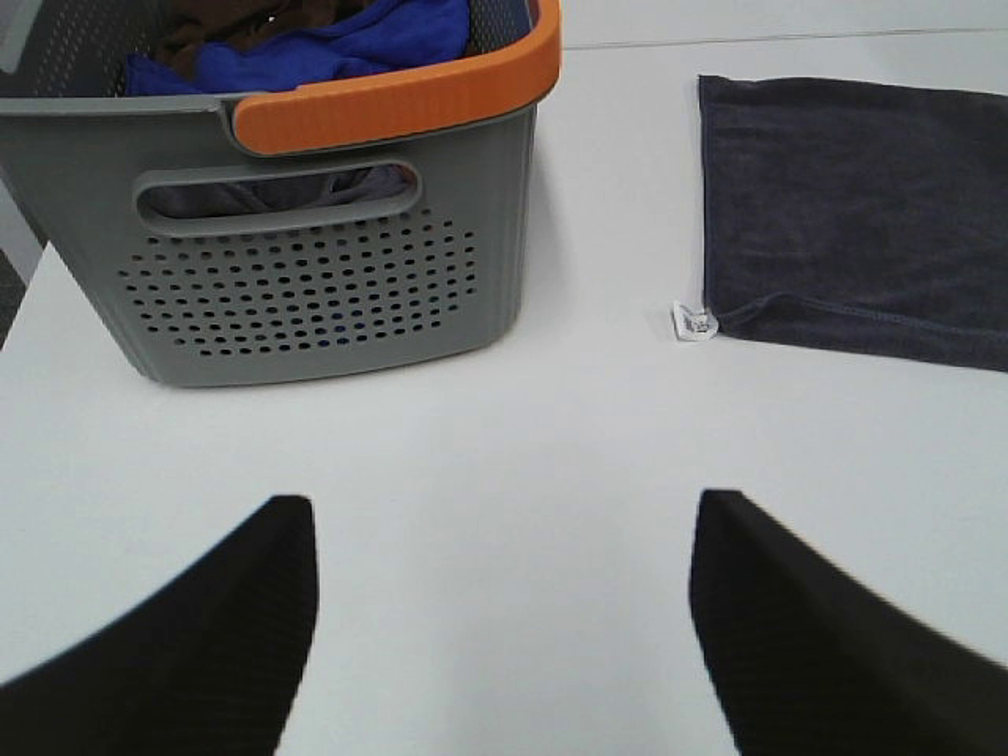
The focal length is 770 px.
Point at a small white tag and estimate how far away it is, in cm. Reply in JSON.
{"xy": [695, 326], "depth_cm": 47.6}
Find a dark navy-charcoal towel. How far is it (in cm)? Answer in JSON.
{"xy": [856, 196], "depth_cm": 55.9}
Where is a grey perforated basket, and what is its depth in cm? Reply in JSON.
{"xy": [295, 295], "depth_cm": 38.6}
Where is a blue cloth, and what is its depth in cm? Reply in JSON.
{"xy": [394, 35], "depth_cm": 57.2}
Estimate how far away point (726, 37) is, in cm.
71.0
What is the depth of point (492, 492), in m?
0.40
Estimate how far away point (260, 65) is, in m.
0.55
